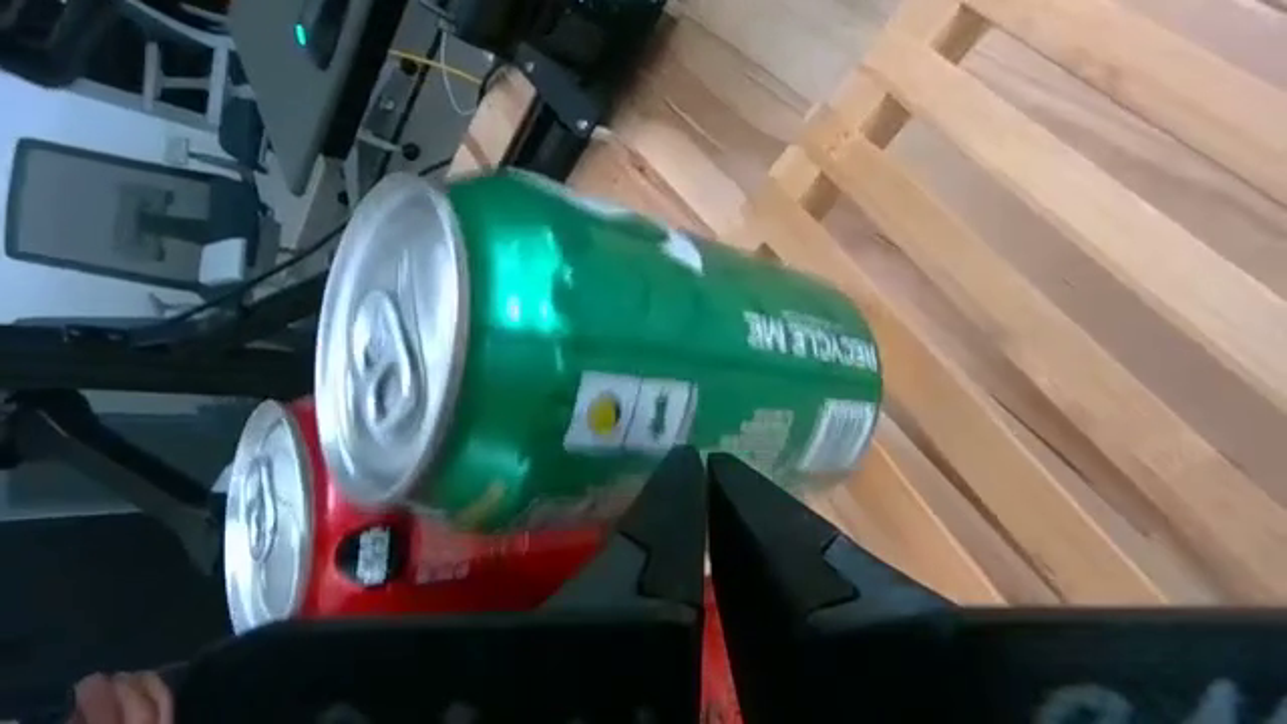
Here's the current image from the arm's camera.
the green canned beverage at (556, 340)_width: 56 millimeters
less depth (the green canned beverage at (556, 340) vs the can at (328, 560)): The green canned beverage
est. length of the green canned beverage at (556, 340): 125 millimeters
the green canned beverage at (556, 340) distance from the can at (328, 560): 71 millimeters
